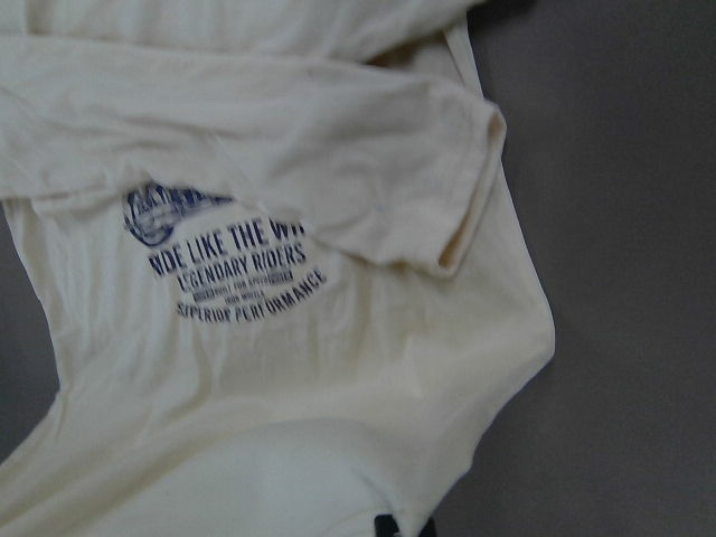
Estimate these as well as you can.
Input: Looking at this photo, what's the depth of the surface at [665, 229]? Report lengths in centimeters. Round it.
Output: 23 cm
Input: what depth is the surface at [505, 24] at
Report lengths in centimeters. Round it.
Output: 24 cm
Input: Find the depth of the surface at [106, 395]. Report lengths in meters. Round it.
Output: 0.42 m
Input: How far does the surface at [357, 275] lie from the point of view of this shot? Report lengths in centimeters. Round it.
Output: 30 cm
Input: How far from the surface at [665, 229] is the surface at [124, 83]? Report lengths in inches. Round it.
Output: 13 in
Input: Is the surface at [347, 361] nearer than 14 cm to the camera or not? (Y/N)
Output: N
